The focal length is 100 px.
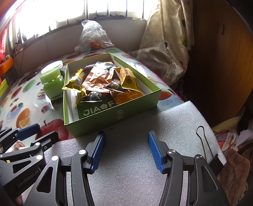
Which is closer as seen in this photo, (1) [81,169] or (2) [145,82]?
(1) [81,169]

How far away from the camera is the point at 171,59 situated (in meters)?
0.51

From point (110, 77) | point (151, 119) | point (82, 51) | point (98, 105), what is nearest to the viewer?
point (151, 119)

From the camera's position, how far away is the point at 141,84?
192mm

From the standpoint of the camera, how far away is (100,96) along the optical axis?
0.16m

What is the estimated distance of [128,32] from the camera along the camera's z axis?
1.860 feet

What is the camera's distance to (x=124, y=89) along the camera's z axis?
16.0 cm

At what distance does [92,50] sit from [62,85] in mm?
407

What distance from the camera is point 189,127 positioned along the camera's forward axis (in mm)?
128

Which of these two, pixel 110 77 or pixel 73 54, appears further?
pixel 73 54

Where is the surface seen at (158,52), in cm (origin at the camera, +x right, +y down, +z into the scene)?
(20.8, -35.1, 52.6)

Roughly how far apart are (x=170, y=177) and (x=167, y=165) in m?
0.02

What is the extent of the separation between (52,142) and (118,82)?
0.15 metres

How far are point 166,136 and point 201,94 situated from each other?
77.7 centimetres

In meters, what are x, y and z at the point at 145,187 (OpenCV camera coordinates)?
(0.022, 0.089, 0.081)

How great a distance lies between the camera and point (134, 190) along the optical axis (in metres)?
0.08

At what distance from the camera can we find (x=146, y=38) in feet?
1.90
